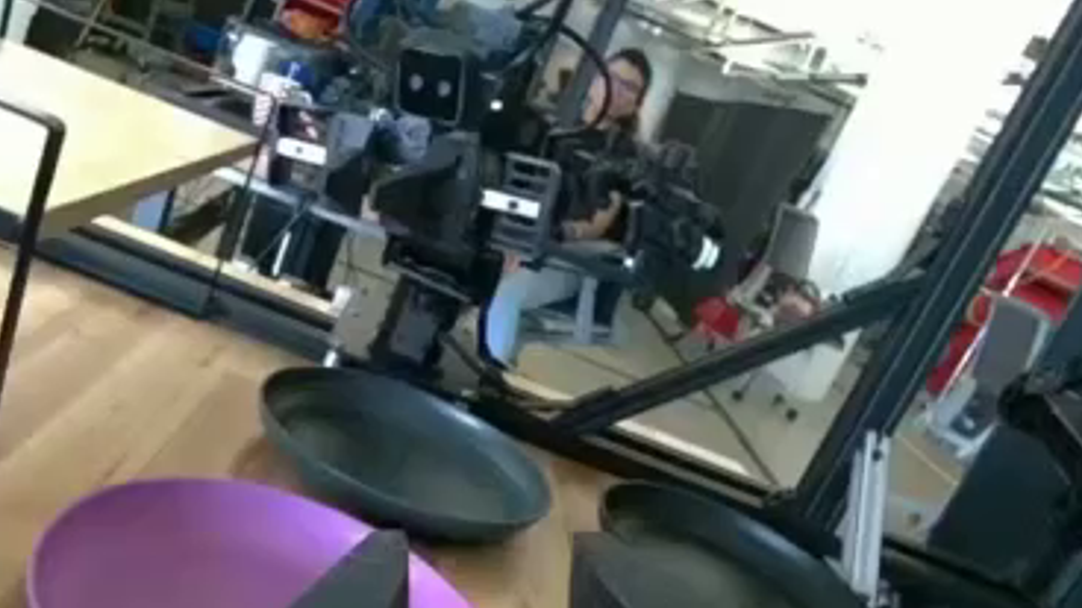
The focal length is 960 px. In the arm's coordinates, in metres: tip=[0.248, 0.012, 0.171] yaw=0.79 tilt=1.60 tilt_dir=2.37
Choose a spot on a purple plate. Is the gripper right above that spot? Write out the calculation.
Purple plate: at (177, 562)
Going straight down, the gripper lands: below the picture
Offset right in the picture ≈ -0.059 m
Offset up in the picture ≈ 0.289 m
Picture right, in the arm's axes = (cos(yaw), sin(yaw)) = (cos(0.79), sin(0.79)) = (0.704, 0.710)
Picture up, in the arm's axes = (-sin(yaw), cos(yaw)) = (-0.710, 0.704)
Move = offset right × picture right + offset up × picture up = -0.059 × (0.704, 0.710) + 0.289 × (-0.710, 0.704) = (-0.247, 0.162) m
New position = tip + move = (0.248, 0.012) + (-0.247, 0.162) = (0.001, 0.174) m
Length of the move = √((-0.247)² + 0.162²) = 0.295 m
Lined up (within 0.02 m)? 0.295 ≥ 0.02, so no
